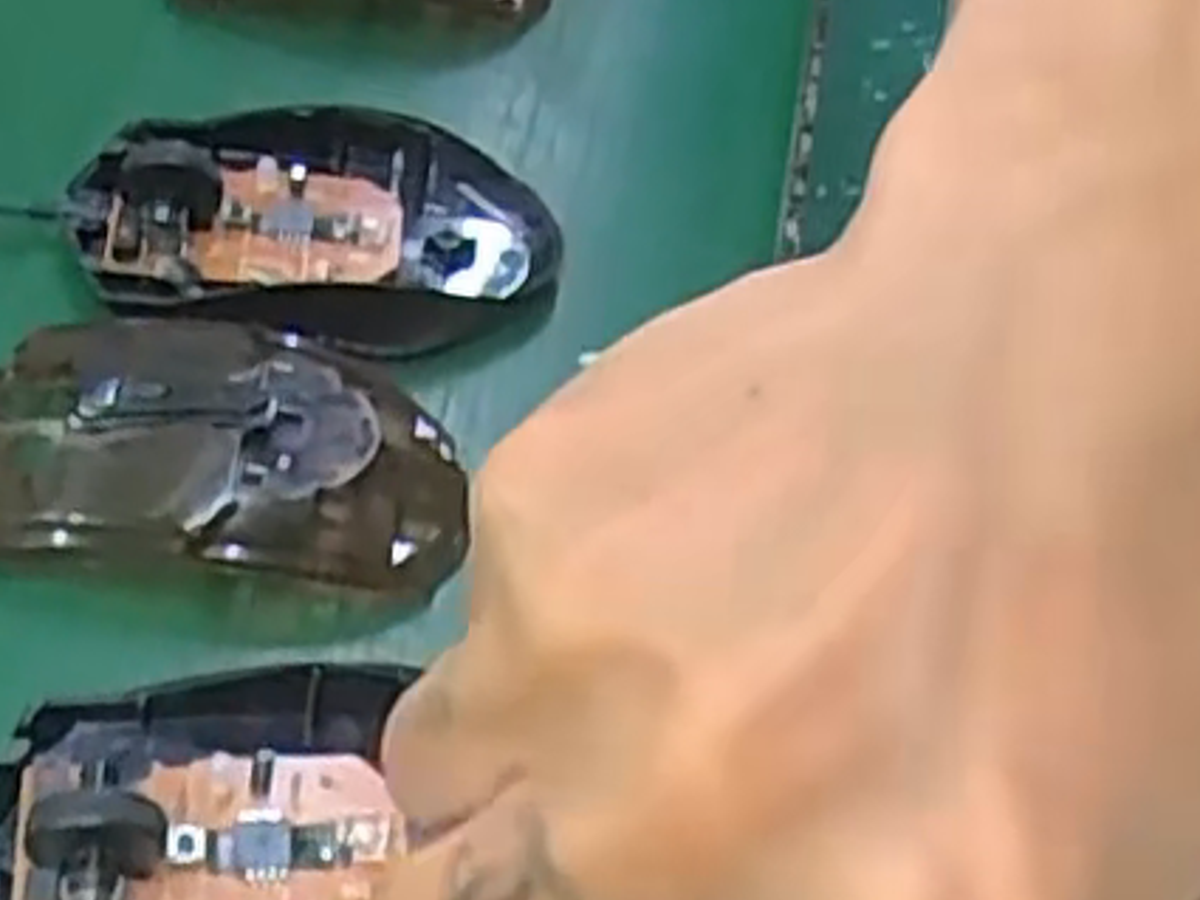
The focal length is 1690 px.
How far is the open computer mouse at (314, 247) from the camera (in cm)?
40.0
